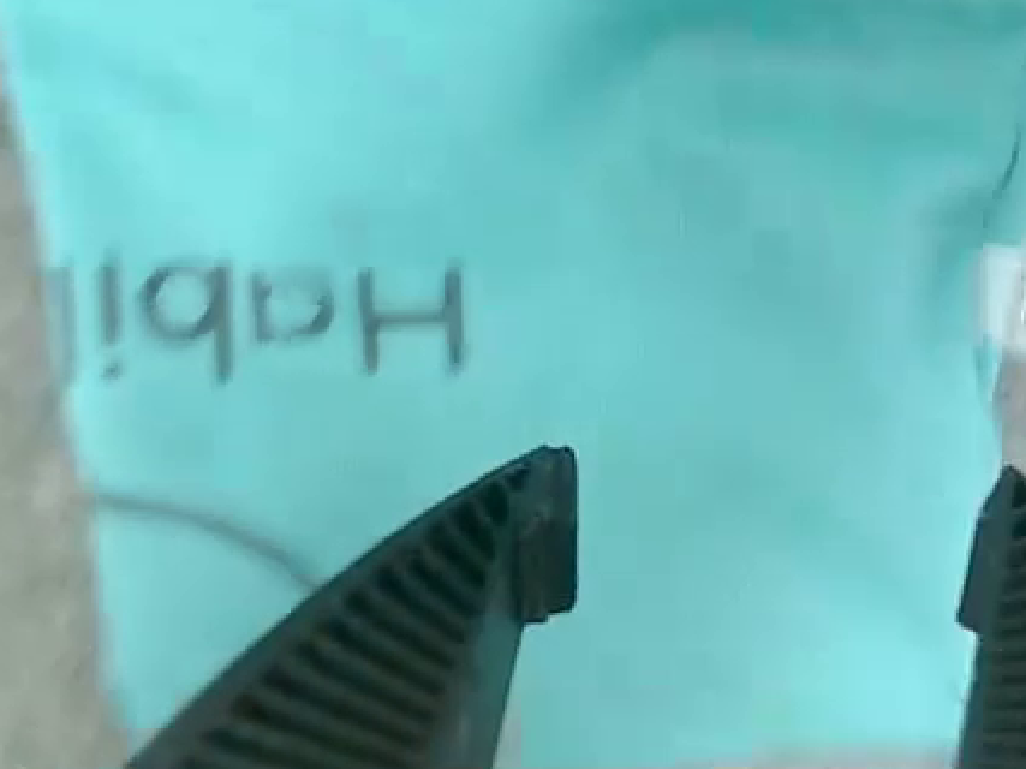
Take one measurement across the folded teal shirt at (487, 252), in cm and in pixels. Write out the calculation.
True size ≈ 15.0 cm
Edge pixels: (37, 215), (1014, 297)
Size in pixels = sqrt((1014 - 37)^2 + (297 - 215)^2) = 980 px
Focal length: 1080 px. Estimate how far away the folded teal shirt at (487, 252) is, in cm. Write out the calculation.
Depth = focal length * true size / size in pixels = 1080 * 15.0 / 980 = 16.5 cm
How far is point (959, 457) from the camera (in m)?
0.18
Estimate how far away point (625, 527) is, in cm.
18.0
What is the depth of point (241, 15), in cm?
15.1
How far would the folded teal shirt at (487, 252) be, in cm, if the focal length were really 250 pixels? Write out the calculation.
Depth = focal length * true size / size in pixels = 250 * 15.0 / 980 = 3.8 cm
